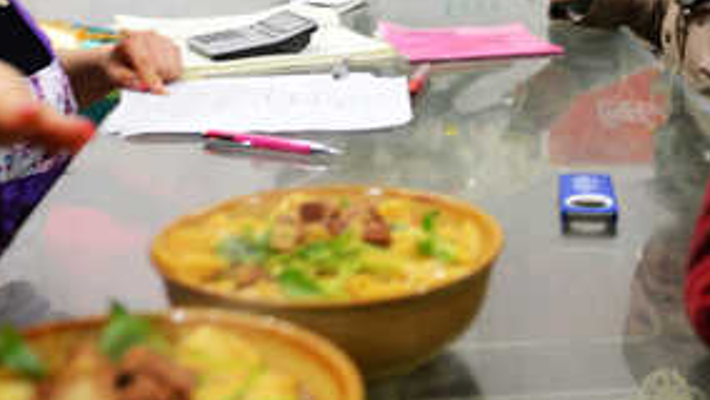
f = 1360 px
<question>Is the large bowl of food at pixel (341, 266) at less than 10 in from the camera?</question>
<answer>no</answer>
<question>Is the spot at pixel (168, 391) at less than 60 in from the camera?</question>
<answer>yes</answer>
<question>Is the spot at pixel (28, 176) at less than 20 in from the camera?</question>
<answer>no</answer>
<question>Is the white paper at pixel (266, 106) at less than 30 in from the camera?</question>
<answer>no</answer>
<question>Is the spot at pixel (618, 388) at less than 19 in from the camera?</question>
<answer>no</answer>
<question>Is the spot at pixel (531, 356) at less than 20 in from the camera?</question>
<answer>no</answer>
